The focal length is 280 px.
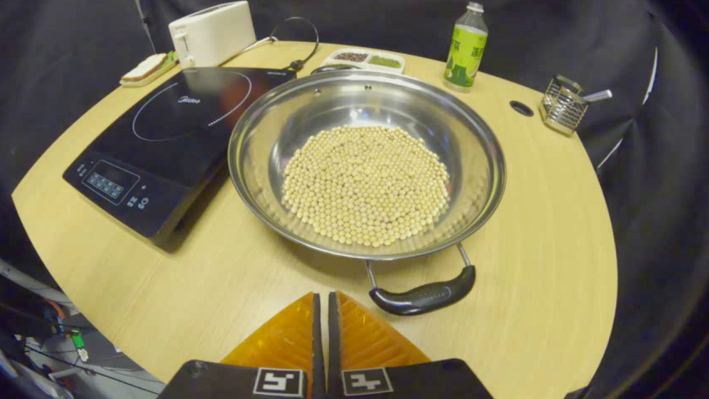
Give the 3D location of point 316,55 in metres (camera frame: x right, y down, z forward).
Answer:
(-0.079, -0.385, 0.550)

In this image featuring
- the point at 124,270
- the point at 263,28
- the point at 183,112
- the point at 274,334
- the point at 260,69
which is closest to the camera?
the point at 274,334

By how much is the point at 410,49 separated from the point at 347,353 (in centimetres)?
78.8

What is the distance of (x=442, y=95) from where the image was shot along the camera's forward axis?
0.30 metres

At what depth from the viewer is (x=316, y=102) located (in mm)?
322

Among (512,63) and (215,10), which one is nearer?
(215,10)

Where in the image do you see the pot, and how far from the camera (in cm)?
[366, 160], 30.8 cm

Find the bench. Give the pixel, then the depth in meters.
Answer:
[217, 277], 0.223 meters

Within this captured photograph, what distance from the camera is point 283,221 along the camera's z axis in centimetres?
22.5

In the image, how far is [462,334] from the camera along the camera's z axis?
0.666ft

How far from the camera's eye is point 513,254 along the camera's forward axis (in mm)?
255

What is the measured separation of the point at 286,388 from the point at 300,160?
27.2 cm

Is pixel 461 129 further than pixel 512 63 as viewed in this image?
No

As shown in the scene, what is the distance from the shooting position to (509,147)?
14.62 inches

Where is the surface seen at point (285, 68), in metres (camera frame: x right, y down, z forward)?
(-0.130, -0.296, 0.465)

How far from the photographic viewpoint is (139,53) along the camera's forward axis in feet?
2.04

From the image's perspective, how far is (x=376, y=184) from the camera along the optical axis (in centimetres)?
28.9

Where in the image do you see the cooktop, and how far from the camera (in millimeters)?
[175, 135], 271 millimeters

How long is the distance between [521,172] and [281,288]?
0.35m

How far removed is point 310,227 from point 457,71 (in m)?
0.43
